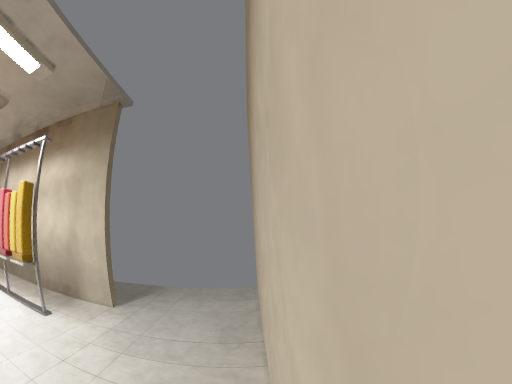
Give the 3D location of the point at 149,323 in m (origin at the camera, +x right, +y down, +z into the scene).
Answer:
(-1.524, 1.882, 2.303)

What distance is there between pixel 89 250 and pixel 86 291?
0.823 meters

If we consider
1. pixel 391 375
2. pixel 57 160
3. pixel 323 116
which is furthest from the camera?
pixel 57 160

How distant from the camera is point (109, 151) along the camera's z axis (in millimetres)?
3076

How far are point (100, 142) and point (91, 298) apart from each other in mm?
2915

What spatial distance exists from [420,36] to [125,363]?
99.88 inches

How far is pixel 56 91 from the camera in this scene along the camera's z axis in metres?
2.294

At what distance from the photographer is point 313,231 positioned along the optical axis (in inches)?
9.58

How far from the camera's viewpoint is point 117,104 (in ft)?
10.635

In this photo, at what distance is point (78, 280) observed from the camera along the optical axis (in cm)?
265.1

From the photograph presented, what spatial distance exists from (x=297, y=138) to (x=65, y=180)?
471.6 centimetres

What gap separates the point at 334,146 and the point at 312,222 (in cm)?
10.9

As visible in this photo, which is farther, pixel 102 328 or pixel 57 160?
pixel 57 160

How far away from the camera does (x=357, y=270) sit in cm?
13.3

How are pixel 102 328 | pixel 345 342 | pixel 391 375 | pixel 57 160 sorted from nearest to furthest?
pixel 391 375 < pixel 345 342 < pixel 102 328 < pixel 57 160

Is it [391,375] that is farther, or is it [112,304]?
[112,304]

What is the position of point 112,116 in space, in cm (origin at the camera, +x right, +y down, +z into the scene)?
(-278.0, -146.3, 319.5)

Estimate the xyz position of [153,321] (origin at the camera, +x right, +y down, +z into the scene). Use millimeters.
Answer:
(-1500, 1895, 2389)

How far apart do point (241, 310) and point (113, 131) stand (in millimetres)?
3906

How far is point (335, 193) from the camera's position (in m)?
0.174

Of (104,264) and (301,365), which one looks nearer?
(301,365)

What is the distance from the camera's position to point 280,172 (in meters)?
0.468

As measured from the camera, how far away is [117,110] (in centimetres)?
323.1
